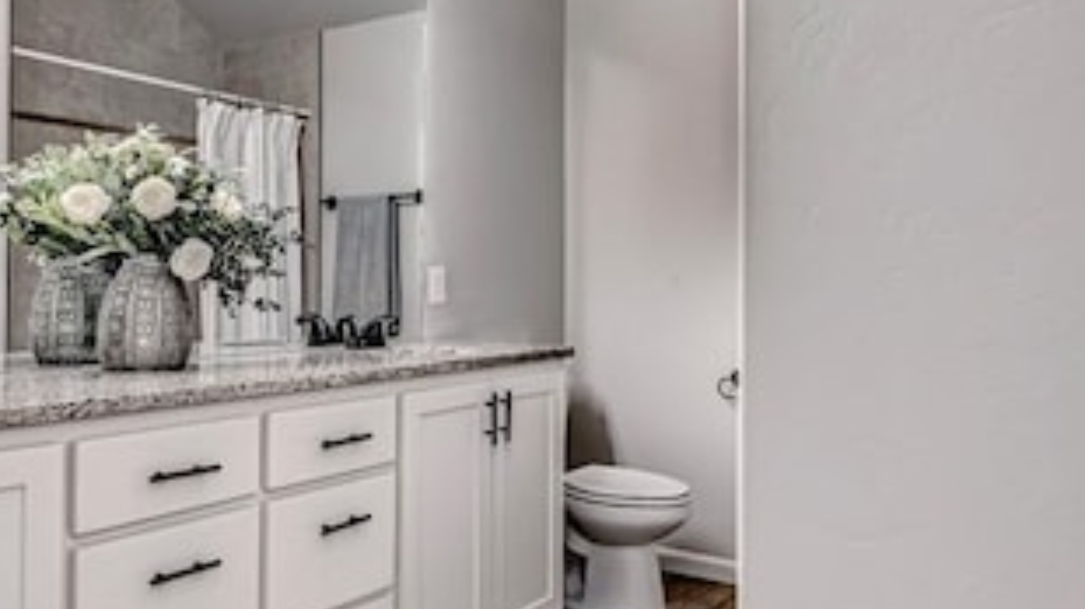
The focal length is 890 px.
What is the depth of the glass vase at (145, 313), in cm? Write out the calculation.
Opposite edges: (145, 253), (145, 372)
Physical span ≈ 24.6 cm
Span in the image = 372 − 253 = 119 px
Depth = focal length × physical span ÷ span in the image = 890 × 24.6 ÷ 119 = 184.0 cm
